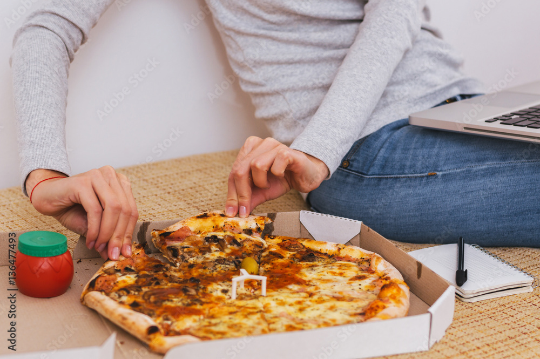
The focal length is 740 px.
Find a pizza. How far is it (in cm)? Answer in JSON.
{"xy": [221, 290], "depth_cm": 71.0}
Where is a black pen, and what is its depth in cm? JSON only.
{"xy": [460, 263], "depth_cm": 82.3}
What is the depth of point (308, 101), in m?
1.05
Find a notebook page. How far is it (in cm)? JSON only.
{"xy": [474, 266], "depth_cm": 84.3}
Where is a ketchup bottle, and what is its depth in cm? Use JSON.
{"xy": [43, 264], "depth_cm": 71.6}
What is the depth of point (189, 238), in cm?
79.7
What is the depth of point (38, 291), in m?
0.72
